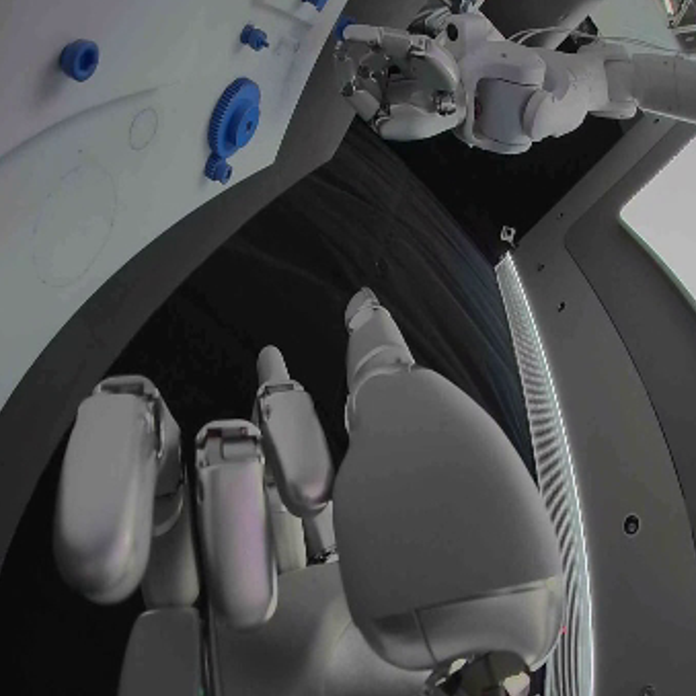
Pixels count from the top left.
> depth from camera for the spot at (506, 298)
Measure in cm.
approx. 250.3 centimeters
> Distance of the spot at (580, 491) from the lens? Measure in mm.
approx. 1088 millimeters
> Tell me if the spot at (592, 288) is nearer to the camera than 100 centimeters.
no
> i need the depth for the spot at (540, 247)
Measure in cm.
approx. 239.2 centimeters
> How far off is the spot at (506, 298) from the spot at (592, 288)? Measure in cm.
approx. 92.8 centimeters
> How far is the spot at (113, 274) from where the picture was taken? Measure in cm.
approx. 17.5 centimeters
